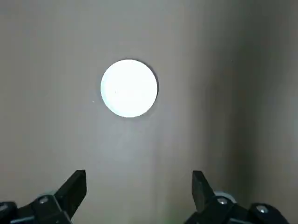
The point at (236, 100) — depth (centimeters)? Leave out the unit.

58.1

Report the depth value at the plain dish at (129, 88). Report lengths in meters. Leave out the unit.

0.591

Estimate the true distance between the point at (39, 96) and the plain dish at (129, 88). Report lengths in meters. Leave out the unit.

0.318

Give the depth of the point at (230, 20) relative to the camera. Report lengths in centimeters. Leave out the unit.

54.6

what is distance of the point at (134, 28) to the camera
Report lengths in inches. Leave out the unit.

22.4

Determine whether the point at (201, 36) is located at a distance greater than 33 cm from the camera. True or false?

true

